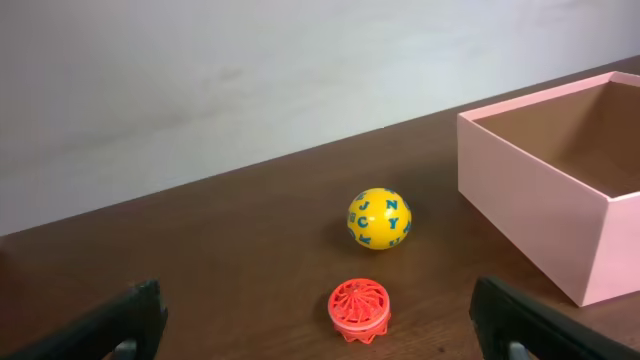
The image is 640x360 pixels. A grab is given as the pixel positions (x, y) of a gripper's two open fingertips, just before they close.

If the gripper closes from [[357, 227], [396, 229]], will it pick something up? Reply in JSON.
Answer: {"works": false, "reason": "too_narrow"}

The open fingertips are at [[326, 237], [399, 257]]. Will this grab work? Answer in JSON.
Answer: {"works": false, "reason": "misses"}

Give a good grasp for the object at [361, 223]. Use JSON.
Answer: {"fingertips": [[341, 219], [421, 226]]}

